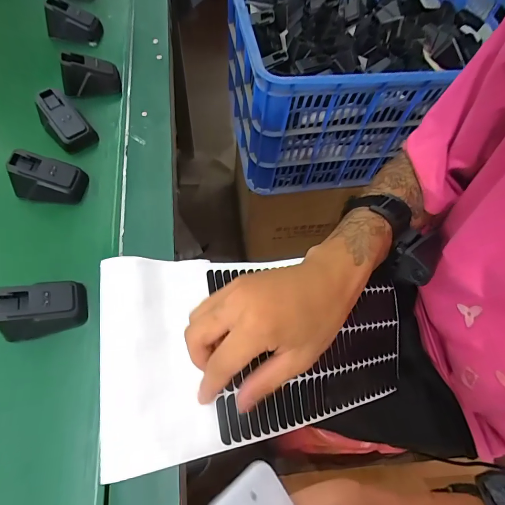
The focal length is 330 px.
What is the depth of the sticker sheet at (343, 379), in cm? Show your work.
Edge pixels: (99, 370), (398, 370)
Actual span ≈ 29.4 cm
Apparent span = 398 − 99 = 299 px
Distance = focal length × actual span ÷ apparent span = 330 × 29.4 ÷ 299 = 32.4 cm
